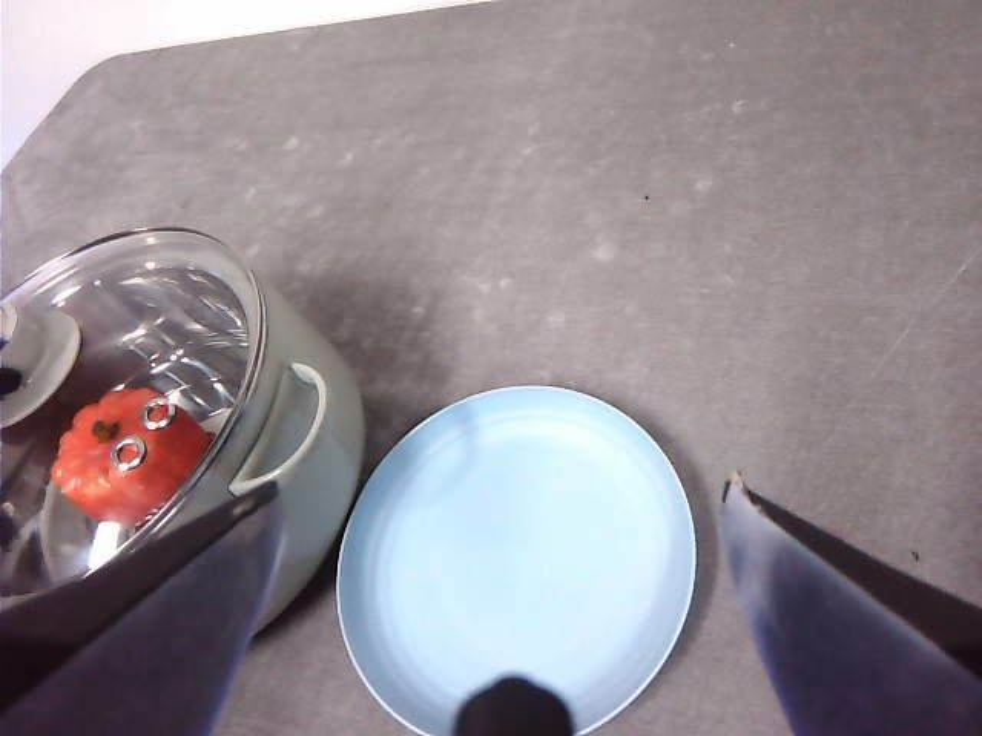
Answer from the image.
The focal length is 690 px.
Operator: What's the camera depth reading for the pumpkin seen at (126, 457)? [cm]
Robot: roughly 38.1 centimeters
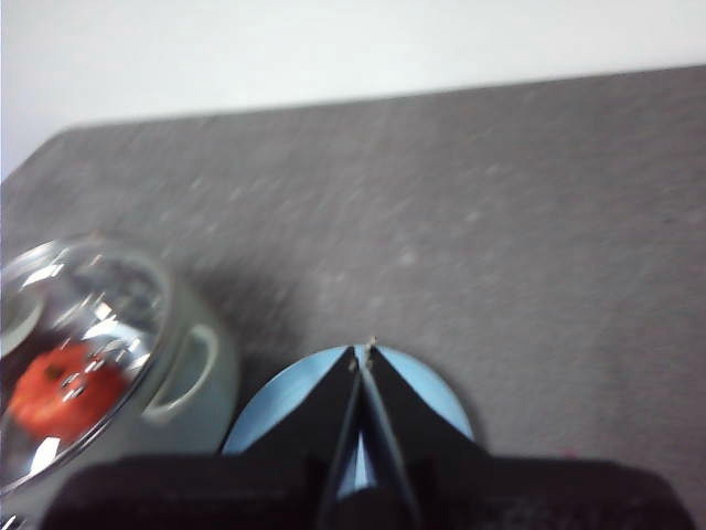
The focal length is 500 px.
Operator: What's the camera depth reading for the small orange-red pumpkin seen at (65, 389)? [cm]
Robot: roughly 38.0 centimeters
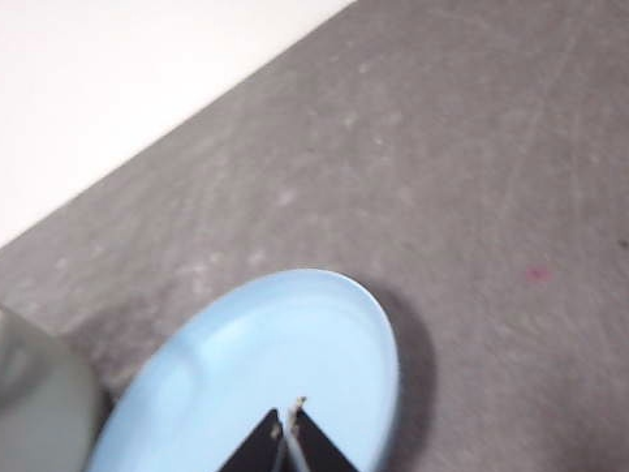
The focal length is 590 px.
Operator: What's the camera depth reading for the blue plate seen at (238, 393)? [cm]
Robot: roughly 34.9 centimeters
